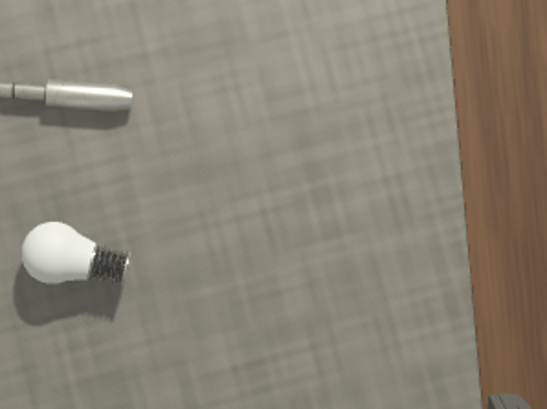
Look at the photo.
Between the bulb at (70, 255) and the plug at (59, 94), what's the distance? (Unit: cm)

About 6.3 centimetres

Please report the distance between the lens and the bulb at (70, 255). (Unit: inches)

About 12.8 inches

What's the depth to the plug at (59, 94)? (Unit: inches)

About 13.2 inches

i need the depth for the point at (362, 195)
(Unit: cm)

About 36.0 centimetres

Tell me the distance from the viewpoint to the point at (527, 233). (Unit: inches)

About 14.4 inches

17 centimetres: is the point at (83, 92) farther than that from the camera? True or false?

True

